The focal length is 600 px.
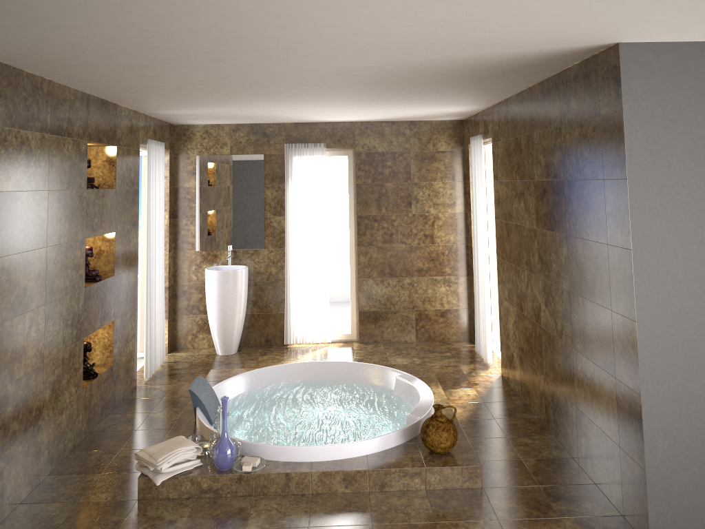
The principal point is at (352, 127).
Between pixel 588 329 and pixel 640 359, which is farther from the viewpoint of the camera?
pixel 588 329

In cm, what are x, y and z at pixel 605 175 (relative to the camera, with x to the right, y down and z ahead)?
(140, 27, 330)

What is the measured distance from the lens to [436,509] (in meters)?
3.27

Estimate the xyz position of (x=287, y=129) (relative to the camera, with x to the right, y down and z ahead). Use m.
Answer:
(-0.75, 0.02, 6.86)

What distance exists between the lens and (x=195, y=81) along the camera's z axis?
13.2 feet

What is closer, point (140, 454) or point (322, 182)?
point (140, 454)

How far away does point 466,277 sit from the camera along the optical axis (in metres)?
6.76

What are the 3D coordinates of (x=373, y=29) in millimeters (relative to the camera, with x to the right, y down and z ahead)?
(97, -454, 2752)

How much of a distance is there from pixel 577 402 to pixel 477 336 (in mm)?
2430

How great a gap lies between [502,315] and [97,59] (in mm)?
4087

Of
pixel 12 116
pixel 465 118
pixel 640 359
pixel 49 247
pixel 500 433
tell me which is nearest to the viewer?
pixel 640 359

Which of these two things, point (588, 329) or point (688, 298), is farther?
point (588, 329)

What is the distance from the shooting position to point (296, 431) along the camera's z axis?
13.6ft

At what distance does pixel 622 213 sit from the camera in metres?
3.11

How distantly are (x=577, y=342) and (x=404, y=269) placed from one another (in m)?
3.14

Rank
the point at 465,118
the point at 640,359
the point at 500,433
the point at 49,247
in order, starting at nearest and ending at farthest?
the point at 640,359, the point at 49,247, the point at 500,433, the point at 465,118

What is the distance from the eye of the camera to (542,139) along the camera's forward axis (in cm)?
431

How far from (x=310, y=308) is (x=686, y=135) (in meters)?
4.66

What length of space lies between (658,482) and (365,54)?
2.60 m

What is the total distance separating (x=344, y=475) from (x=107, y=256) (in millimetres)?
2640

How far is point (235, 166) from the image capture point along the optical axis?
680cm

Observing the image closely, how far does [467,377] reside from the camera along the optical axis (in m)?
5.44

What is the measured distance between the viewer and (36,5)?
2290 millimetres
